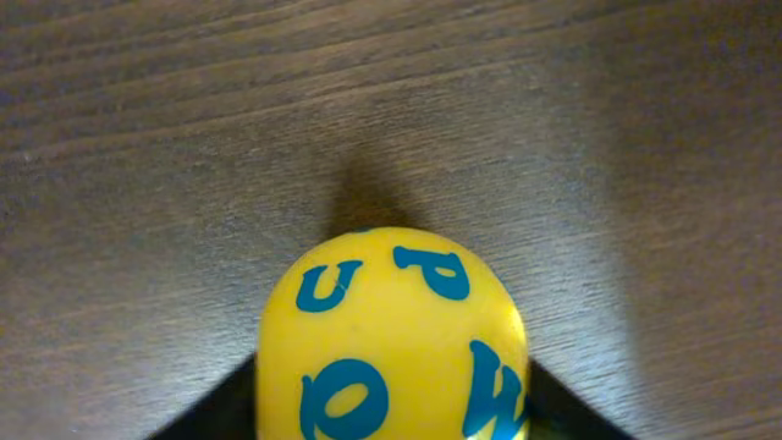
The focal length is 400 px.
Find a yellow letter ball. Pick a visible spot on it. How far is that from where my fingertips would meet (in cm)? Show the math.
Where the fingertips would meet: pixel (388, 361), depth ≈ 9.5 cm
Yellow letter ball: pixel (392, 350), depth ≈ 6.4 cm
Forward = object depth - fingertip depth = 6.4 - 9.5 = -3.1 cm
Right of the fingertips ≈ 0.1 cm
Down from the fingertips ≈ -1.3 cm
Distance = √(forward² + right² + down²) = √((-3.1)² + 0.1² + (-1.3)²) = 3.4 cm
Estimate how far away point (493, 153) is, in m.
0.114
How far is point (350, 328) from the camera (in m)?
0.066
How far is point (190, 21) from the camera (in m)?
0.105
